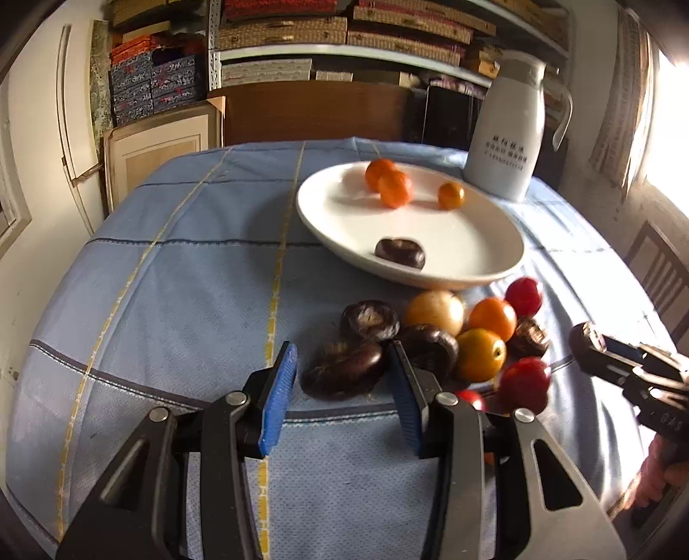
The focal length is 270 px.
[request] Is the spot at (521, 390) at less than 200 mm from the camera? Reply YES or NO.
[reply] YES
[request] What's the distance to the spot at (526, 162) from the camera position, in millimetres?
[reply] 358
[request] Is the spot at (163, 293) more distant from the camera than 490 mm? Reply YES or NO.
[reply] NO
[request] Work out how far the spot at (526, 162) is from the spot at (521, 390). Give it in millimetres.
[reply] 434
